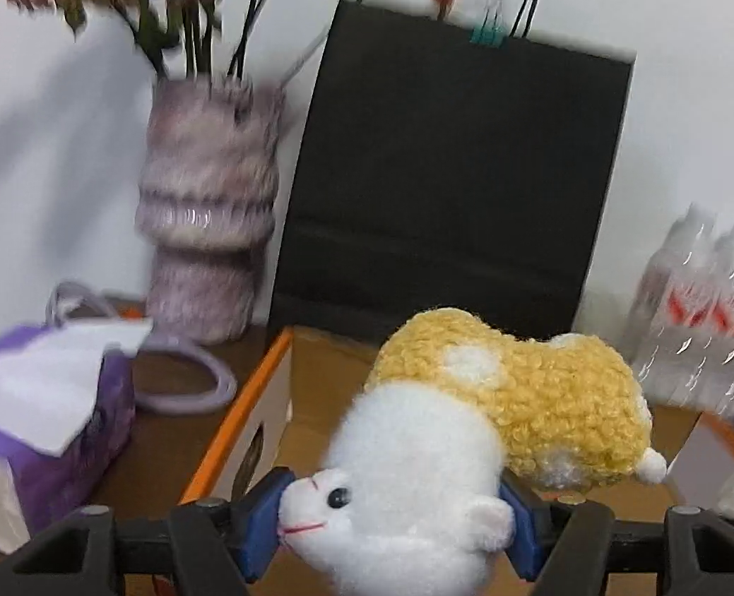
[request] Which one's nearer, the spot at (571, 287) or the spot at (355, 470)?
[a] the spot at (355, 470)
[b] the spot at (571, 287)
[reply] a
[request] Range to the spot at (46, 544)?
[a] 7.5 cm
[b] 11.4 cm
[reply] a
[request] Based on this photo, what's the distance between the spot at (571, 287) and the spot at (470, 39)?
[a] 22.4 cm
[b] 39.0 cm
[reply] a
[request] Range to the spot at (366, 317)?
[a] 45.3 cm
[b] 64.5 cm
[reply] a
[request] Compare the depth of the spot at (671, 73) and the spot at (470, 39); which is closer to the camera?
[a] the spot at (671, 73)
[b] the spot at (470, 39)
[reply] b
[request] From the camera, how far is the spot at (502, 304)?
[a] 30.6 cm
[b] 43.3 cm
[reply] b
